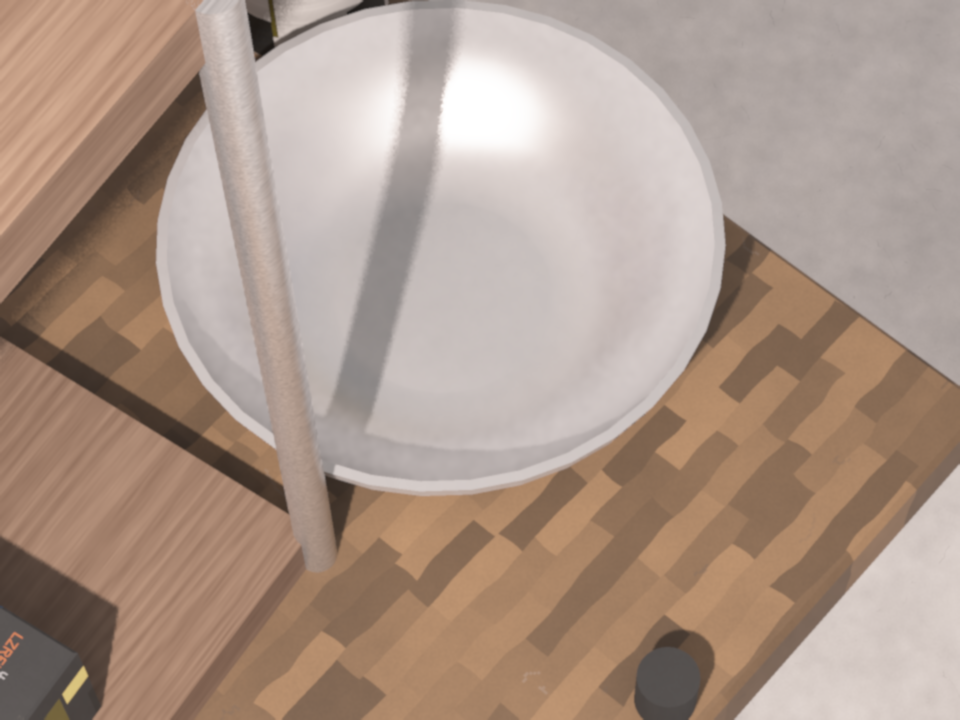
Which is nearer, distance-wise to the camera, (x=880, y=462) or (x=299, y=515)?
(x=299, y=515)

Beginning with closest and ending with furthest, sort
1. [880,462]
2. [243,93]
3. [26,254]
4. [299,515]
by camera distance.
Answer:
[26,254]
[243,93]
[299,515]
[880,462]

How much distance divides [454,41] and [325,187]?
0.059m

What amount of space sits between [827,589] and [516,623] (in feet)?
0.289

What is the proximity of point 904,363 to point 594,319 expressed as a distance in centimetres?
9.2

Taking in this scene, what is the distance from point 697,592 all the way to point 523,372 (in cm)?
8.3

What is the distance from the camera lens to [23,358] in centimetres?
71.7

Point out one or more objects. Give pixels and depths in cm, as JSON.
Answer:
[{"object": "cap", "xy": [666, 685], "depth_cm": 66.8}]

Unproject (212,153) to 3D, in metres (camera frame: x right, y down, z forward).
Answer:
(-0.078, -0.061, 0.731)

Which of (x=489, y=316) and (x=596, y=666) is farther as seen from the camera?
(x=489, y=316)

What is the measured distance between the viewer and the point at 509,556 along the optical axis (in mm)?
705

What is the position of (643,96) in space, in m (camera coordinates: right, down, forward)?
(0.048, -0.077, 0.732)

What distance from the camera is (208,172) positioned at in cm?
73.0

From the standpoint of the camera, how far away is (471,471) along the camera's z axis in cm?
69.7

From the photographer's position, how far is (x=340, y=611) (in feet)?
2.290

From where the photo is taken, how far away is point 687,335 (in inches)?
27.52

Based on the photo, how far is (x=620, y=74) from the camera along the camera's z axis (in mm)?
735

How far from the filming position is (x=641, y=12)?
1.768 meters
